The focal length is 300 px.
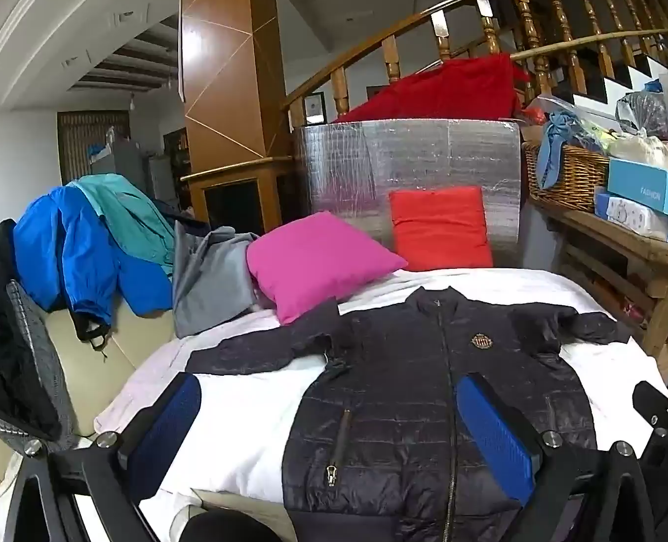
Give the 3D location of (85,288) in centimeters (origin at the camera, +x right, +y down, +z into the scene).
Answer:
(-53.0, 2.8, 48.7)

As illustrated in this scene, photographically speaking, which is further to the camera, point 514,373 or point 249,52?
point 249,52

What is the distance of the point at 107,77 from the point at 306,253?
14.685 feet

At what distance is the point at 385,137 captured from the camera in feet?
3.967

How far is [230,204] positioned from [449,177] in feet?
3.151

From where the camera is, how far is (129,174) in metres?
3.573

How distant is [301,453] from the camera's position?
38.8 centimetres

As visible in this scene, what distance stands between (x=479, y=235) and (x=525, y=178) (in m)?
0.369

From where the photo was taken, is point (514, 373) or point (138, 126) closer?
point (514, 373)

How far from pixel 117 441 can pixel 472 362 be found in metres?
0.586

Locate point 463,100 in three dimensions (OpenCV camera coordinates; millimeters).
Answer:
(565, -753, 1087)

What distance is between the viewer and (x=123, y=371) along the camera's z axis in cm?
56.7

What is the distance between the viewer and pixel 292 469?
0.367 metres

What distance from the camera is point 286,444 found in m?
0.406

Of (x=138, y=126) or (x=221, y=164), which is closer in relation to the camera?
(x=221, y=164)

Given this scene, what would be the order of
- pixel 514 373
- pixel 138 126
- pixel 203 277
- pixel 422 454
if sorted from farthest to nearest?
1. pixel 138 126
2. pixel 203 277
3. pixel 514 373
4. pixel 422 454

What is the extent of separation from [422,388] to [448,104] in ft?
3.860

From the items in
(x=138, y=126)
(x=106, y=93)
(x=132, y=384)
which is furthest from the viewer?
(x=138, y=126)

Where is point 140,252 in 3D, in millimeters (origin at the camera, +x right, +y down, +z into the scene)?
(-566, -63, 761)

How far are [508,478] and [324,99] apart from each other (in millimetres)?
4986

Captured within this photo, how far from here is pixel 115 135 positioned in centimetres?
326.0

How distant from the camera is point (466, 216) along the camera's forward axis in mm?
1152

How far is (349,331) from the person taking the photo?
0.672 m
